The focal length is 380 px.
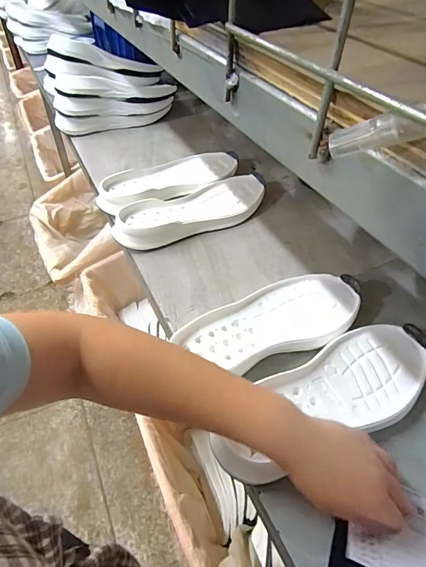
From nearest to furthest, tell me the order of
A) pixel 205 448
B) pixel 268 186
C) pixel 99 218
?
pixel 268 186 < pixel 205 448 < pixel 99 218

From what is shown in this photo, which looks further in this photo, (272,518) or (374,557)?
(272,518)

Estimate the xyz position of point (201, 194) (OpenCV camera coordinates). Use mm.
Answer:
(-24, -173, 717)

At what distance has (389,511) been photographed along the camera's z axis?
0.348 meters

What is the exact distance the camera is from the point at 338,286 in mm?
559

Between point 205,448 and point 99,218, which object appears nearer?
point 205,448

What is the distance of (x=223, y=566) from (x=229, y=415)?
65.7 centimetres

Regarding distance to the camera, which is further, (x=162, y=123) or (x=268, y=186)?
(x=162, y=123)

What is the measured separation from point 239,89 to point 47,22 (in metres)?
1.467

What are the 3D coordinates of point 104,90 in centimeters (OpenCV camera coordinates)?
(-25.3, -45.3, 83.9)

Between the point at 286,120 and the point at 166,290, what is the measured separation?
0.442 metres

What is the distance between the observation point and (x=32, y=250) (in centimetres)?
200.7

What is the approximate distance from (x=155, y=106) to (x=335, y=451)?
0.847m

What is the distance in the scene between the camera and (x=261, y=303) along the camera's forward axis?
0.544 meters

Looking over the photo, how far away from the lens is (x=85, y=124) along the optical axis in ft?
2.869

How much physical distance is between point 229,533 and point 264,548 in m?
0.087

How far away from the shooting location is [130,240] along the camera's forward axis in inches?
24.23

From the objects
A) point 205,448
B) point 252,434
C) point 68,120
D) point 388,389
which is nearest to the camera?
point 252,434

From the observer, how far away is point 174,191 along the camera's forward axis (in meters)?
0.721

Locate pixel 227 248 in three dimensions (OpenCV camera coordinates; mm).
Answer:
(22, -63, 643)

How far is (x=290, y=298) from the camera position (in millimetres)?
555

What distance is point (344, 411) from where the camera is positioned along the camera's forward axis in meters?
0.448

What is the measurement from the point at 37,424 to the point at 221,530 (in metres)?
0.750
